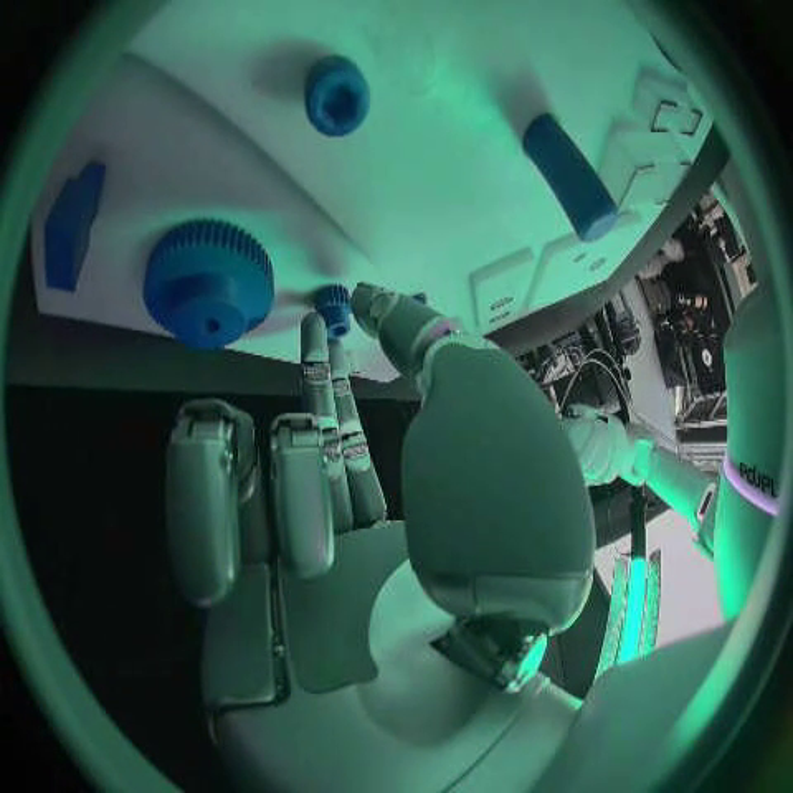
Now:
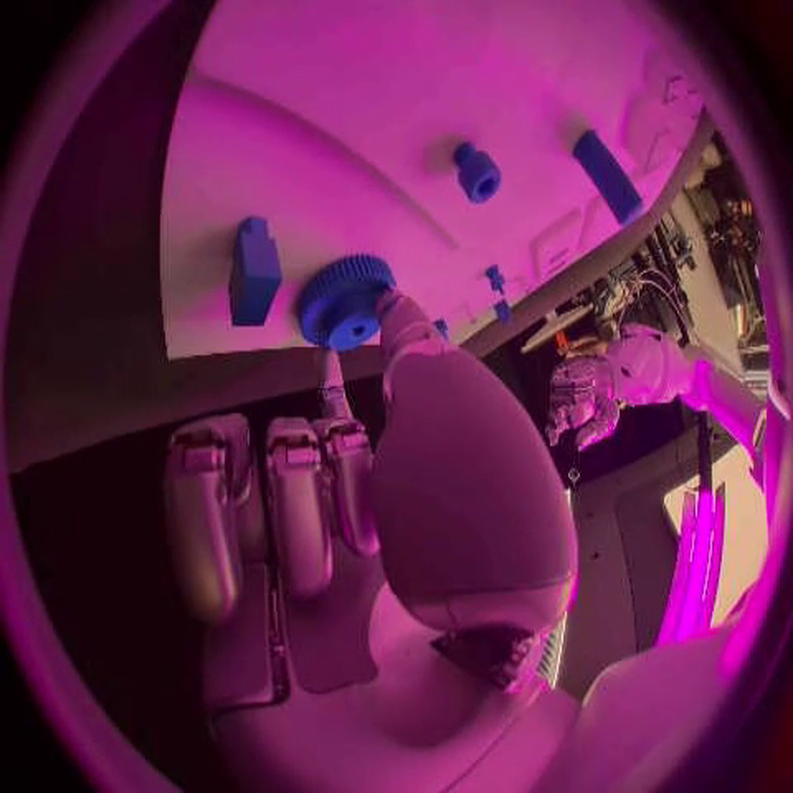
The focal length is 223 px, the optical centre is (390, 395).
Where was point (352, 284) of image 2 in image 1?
[197, 262]
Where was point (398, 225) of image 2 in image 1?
[264, 192]
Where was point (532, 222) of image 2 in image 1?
[471, 246]
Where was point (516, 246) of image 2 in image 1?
[449, 276]
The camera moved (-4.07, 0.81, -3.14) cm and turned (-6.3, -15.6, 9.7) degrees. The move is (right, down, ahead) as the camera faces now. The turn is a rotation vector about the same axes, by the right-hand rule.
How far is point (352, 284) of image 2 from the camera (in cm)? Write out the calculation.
Same point in image 1: (197, 262)
Lens distortion: too large to triangulate
Depth by eye ≈ 10.4 cm
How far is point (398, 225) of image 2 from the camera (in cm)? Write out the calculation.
Same point in image 1: (264, 192)
Lens distortion: too large to triangulate
Depth by eye ≈ 9.4 cm
